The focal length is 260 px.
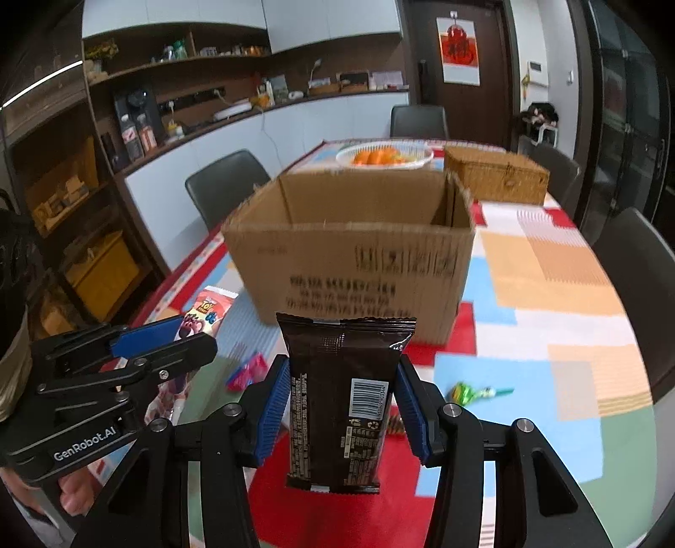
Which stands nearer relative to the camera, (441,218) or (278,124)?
(441,218)

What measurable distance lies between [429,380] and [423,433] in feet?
0.640

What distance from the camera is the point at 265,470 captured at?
7.85 inches

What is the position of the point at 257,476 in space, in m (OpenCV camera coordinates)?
(-0.081, 0.180, 0.195)

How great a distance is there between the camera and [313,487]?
11.3 centimetres

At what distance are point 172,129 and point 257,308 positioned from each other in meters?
1.476

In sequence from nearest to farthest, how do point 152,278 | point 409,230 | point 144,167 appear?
point 409,230 → point 144,167 → point 152,278

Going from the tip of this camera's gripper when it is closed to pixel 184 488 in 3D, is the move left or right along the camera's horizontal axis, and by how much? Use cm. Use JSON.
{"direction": "left", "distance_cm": 5.1}

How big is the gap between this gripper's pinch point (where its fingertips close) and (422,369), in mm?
162

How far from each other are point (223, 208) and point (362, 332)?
0.917m

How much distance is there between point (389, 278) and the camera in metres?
0.219

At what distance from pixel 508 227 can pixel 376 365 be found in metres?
0.469

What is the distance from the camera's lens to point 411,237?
18.4 centimetres

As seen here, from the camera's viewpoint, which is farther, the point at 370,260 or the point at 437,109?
the point at 437,109

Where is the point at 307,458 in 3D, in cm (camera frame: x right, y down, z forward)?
(-1.8, 8.7, 11.4)

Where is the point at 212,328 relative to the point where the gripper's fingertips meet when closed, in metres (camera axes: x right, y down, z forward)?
(-0.073, -0.016, 0.002)

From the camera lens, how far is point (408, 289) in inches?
8.72

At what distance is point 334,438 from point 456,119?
2.563m

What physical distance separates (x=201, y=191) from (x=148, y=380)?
0.898 m

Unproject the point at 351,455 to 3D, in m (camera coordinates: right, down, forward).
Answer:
(0.005, 0.083, 0.113)

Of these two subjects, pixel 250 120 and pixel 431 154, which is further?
pixel 250 120

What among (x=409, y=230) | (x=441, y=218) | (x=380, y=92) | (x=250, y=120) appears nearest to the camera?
(x=409, y=230)

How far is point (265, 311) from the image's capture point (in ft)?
1.009

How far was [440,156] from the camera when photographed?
787mm

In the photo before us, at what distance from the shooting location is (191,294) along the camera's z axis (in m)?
0.408

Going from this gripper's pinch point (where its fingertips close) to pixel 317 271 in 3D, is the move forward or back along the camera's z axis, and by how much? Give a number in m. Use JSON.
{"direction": "forward", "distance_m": 0.105}

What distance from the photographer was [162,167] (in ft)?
2.637
